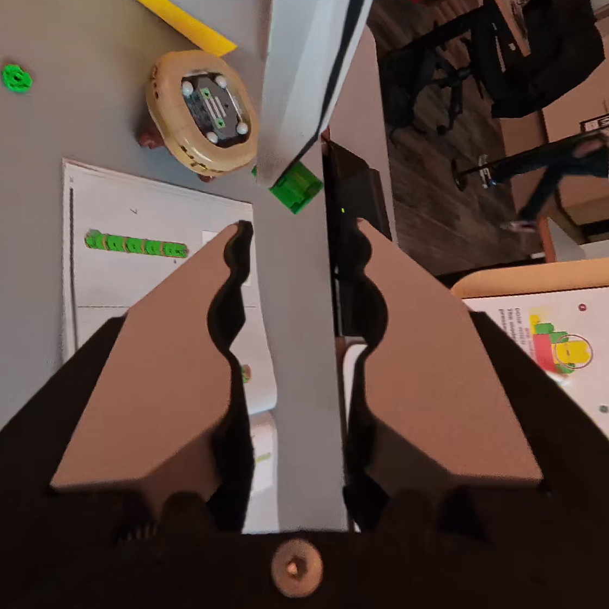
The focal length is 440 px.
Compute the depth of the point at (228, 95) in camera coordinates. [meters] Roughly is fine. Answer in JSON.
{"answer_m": 0.36}
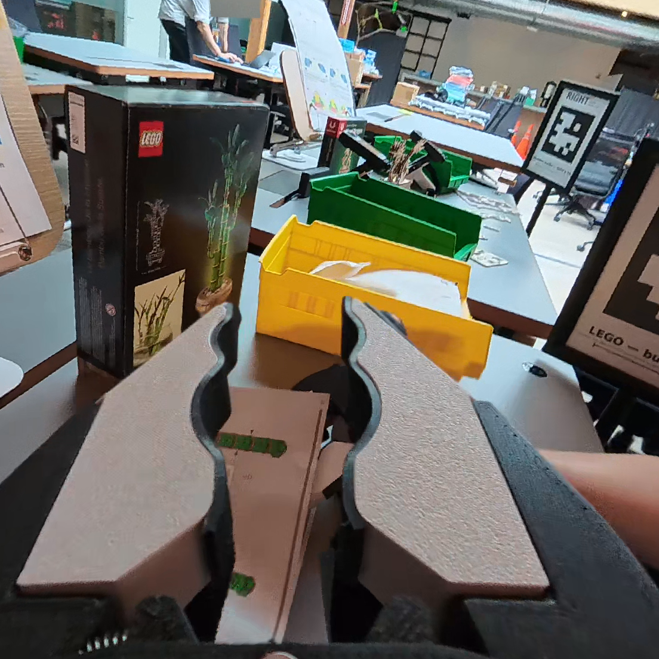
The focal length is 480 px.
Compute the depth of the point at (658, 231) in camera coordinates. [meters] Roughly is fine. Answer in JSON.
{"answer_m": 0.63}
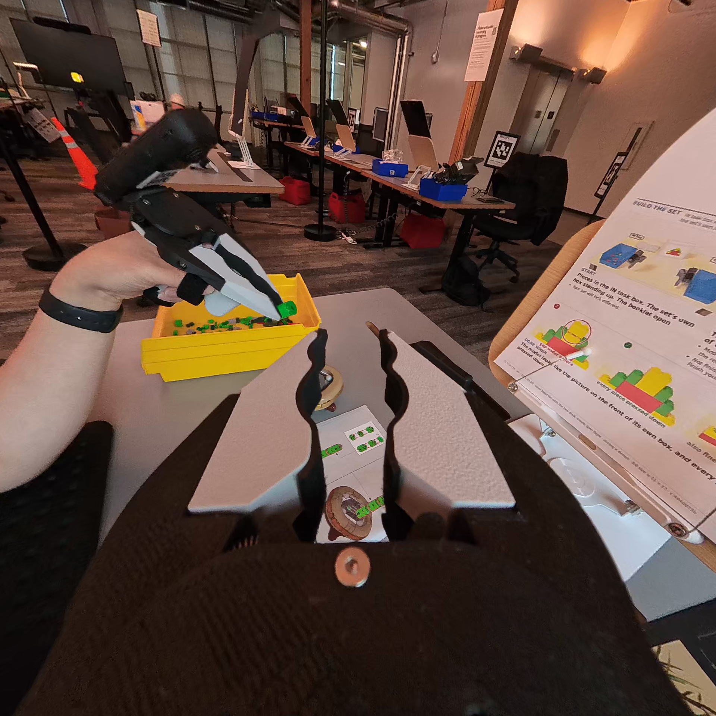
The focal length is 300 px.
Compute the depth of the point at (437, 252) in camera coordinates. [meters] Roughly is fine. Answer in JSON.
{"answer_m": 3.40}
